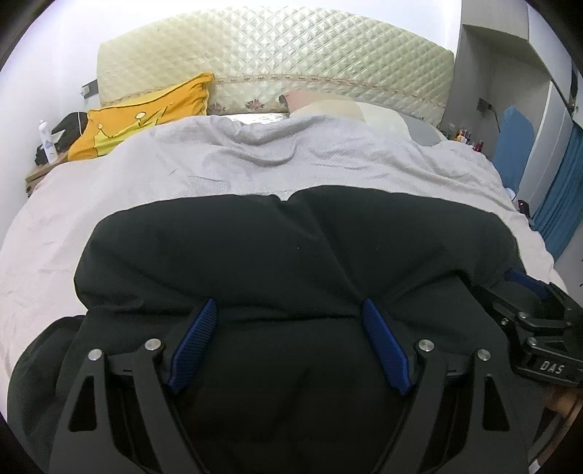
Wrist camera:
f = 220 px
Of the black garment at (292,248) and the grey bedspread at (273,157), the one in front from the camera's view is the black garment.
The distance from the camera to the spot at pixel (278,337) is 108 millimetres.
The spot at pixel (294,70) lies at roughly 663 millimetres from the camera.
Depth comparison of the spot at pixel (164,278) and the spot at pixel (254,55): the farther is the spot at pixel (254,55).
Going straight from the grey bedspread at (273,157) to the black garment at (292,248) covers 344 millimetres.
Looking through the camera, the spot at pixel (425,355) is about 65 millimetres away.
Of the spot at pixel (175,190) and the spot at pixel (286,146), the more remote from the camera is the spot at pixel (286,146).
